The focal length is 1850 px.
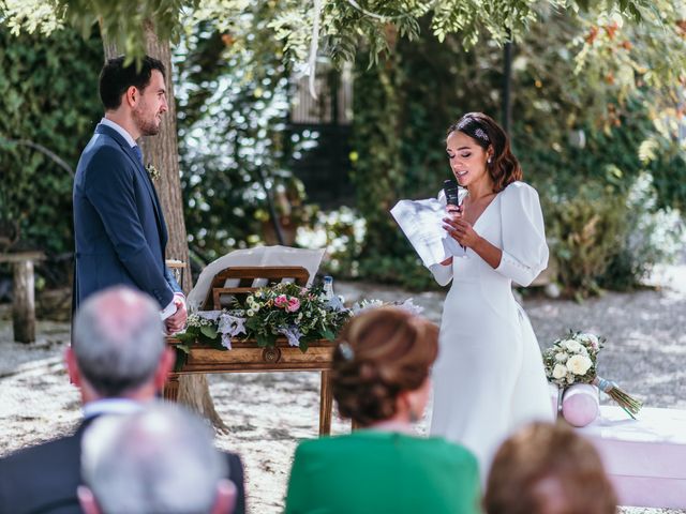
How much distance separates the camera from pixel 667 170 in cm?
2310

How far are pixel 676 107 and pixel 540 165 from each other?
20.5ft

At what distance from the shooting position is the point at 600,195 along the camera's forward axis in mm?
21309

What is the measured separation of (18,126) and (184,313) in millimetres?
11221

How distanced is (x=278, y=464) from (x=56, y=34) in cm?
918

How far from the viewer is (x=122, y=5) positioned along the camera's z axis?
5259 mm

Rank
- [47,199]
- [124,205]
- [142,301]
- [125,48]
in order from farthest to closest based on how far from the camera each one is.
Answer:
[47,199] > [124,205] > [125,48] > [142,301]

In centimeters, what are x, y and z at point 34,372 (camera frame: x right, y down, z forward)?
(-229, 86, 1374)

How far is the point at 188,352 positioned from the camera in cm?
797

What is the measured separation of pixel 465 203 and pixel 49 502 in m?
4.01

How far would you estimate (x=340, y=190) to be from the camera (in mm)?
24352

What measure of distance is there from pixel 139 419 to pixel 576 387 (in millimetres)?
5745

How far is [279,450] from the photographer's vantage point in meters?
10.4

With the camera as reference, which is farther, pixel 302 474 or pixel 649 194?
pixel 649 194

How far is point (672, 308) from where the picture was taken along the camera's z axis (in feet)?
62.1

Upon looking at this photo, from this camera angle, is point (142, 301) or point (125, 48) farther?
point (125, 48)

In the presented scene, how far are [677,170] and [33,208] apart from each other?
28.1 feet

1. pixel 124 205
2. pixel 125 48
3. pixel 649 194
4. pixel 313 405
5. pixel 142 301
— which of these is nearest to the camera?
pixel 142 301

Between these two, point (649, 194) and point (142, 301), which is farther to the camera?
point (649, 194)

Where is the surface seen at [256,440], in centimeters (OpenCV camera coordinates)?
(-50, 107, 1075)

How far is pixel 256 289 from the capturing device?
831 cm

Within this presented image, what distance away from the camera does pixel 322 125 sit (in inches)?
964

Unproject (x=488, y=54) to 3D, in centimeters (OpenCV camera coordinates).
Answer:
(170, -238, 2166)
